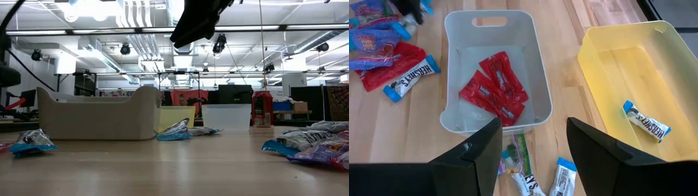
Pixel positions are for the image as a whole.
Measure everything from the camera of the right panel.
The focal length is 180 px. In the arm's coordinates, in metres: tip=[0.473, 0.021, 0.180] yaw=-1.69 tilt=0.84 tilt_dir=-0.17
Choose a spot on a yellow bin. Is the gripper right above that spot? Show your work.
Yellow bin: at (676, 54)
Where the gripper would land: (522, 161)
Error right in the image ≈ 0.298 m
Error up in the image ≈ 0.198 m
Image right, in the arm's axes = (cos(yaw), sin(yaw)) = (cos(-1.69), sin(-1.69)) = (-0.119, -0.993)
Image up, in the arm's axes = (-sin(yaw), cos(yaw)) = (0.993, -0.119)
Move = error right · image right + error up · image up = 0.298 · (-0.119, -0.993) + 0.198 · (0.993, -0.119) = (0.161, -0.319) m
New position = tip + move = (0.473, 0.021) + (0.161, -0.319) = (0.634, -0.298) m
Distance to move = √(0.161² + (-0.319)²) = 0.357 m
Lined up (within 0.02 m)? 0.357 ≥ 0.02, so no
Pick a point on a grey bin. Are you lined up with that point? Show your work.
Grey bin: at (541, 82)
Where the gripper would land: (522, 161)
Error right in the image ≈ 0.024 m
Error up in the image ≈ 0.106 m
Image right, in the arm's axes = (cos(yaw), sin(yaw)) = (cos(-1.69), sin(-1.69)) = (-0.119, -0.993)
Image up, in the arm's axes = (-sin(yaw), cos(yaw)) = (0.993, -0.119)
Move = error right · image right + error up · image up = 0.024 · (-0.119, -0.993) + 0.106 · (0.993, -0.119) = (0.102, -0.036) m
New position = tip + move = (0.473, 0.021) + (0.102, -0.036) = (0.575, -0.015) m
Distance to move = √(0.102² + (-0.036)²) = 0.108 m
Lined up (within 0.02 m)? 0.108 ≥ 0.02, so no
